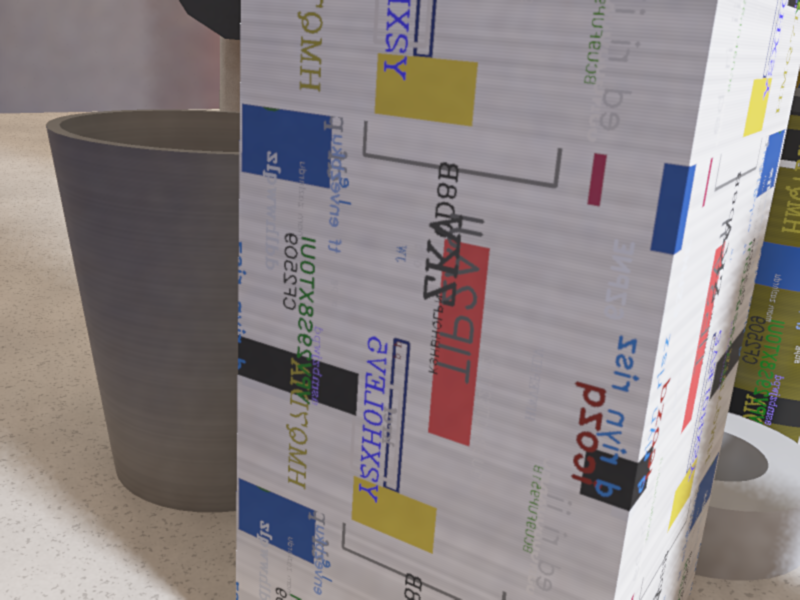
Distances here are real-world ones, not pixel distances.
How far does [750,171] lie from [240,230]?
0.283 ft

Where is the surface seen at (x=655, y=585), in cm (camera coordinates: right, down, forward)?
(4.6, 5.1, 15.1)

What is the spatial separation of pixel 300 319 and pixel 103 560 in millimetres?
93

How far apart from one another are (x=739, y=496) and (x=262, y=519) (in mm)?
117

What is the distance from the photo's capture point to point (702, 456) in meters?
0.17

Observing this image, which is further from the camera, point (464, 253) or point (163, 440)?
point (163, 440)

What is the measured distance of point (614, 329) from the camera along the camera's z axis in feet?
0.37

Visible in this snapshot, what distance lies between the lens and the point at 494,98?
0.377ft

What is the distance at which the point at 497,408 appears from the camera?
0.13 metres

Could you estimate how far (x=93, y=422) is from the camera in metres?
0.26

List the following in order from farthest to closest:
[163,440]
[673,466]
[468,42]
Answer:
1. [163,440]
2. [673,466]
3. [468,42]

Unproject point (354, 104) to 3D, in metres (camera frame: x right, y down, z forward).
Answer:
(-0.007, -0.029, 0.127)

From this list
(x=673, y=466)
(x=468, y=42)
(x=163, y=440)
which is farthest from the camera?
(x=163, y=440)

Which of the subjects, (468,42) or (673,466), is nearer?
(468,42)

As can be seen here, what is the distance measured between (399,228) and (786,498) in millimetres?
135

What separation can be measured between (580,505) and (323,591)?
0.187 feet

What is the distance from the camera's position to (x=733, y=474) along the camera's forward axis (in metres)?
0.24

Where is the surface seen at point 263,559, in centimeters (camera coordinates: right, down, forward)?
(-2.6, 5.0, 16.2)

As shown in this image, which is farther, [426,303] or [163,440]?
[163,440]

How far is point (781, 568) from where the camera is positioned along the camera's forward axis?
206 millimetres

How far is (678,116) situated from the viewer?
10.3 cm

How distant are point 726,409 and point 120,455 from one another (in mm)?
149

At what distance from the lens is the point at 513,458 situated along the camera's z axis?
127 mm
